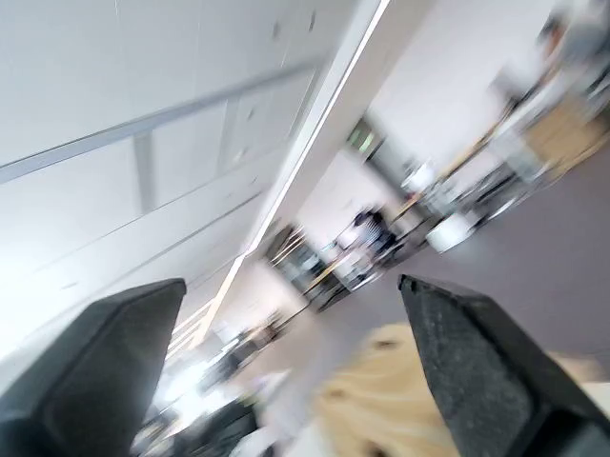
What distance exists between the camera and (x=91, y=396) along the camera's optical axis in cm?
5.9

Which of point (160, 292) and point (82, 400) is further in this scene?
point (160, 292)

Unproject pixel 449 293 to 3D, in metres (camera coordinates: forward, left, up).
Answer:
(0.072, -0.037, -0.010)

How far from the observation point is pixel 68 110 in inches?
55.87

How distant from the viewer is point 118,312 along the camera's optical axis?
67 millimetres

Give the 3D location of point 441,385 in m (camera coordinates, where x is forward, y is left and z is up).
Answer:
(0.077, -0.038, -0.035)

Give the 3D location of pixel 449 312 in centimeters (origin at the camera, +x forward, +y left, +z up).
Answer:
(7.2, -3.7, -1.5)

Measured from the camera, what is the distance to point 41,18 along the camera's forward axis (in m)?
1.075

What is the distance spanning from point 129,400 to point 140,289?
2.7 cm

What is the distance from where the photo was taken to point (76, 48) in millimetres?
1246

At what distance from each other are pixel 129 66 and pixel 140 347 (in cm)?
190.7

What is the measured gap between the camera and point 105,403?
6.2 cm

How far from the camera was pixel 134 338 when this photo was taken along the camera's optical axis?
71mm

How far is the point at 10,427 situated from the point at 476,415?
0.295 feet

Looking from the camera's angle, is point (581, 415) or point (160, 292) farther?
point (160, 292)

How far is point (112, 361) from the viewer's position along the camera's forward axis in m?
0.065

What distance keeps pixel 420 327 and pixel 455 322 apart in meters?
0.019

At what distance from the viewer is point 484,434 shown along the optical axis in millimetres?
62

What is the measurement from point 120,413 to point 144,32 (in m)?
1.893
